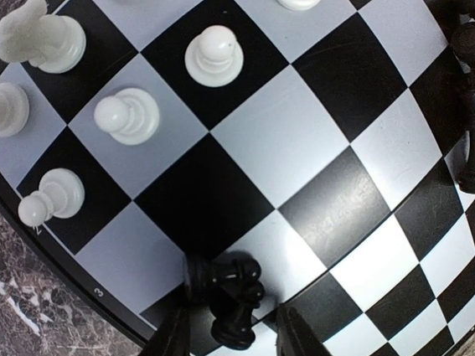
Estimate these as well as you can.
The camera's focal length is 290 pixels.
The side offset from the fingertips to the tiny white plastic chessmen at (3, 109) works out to 69 mm left.
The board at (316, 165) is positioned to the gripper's right.
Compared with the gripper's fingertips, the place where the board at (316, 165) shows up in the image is higher.
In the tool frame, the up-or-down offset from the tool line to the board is 53 mm up.
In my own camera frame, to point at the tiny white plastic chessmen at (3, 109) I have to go up.
